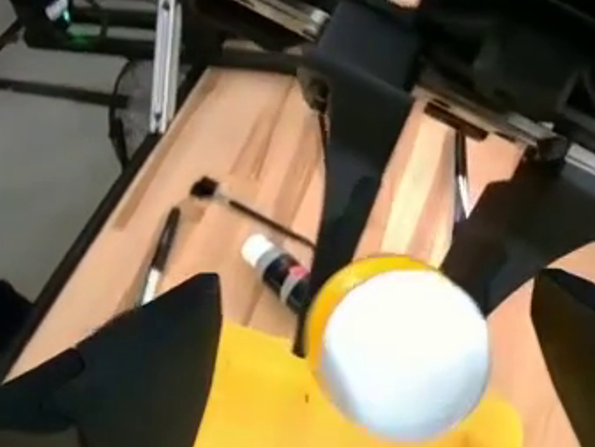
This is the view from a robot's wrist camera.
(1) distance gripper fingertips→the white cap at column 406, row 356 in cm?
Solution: It measures 2 cm.
